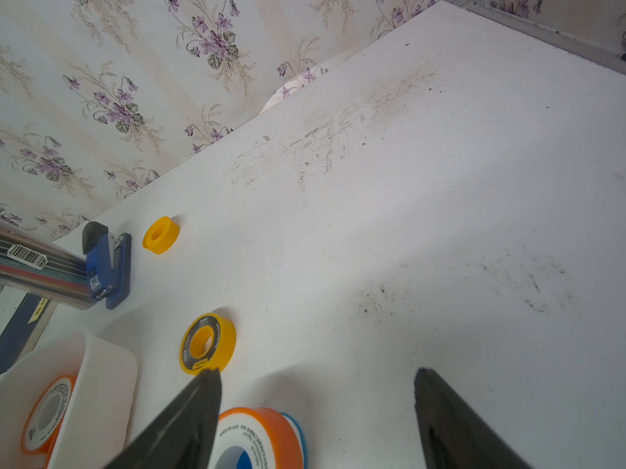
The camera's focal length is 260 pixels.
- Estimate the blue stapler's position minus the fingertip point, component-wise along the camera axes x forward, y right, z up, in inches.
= (11.8, -12.1, 0.0)
